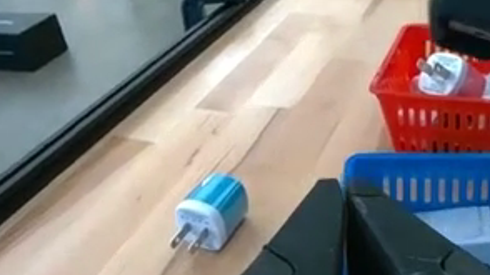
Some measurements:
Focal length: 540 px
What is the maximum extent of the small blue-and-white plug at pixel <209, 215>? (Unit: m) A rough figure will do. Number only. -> 0.05
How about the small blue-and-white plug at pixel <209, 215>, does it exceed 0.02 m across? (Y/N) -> Y
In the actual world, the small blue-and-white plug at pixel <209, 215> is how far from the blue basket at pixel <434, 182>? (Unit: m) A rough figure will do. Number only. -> 0.12
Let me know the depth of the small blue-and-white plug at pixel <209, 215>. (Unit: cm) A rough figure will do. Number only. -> 30
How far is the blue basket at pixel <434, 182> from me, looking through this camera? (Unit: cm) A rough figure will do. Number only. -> 27
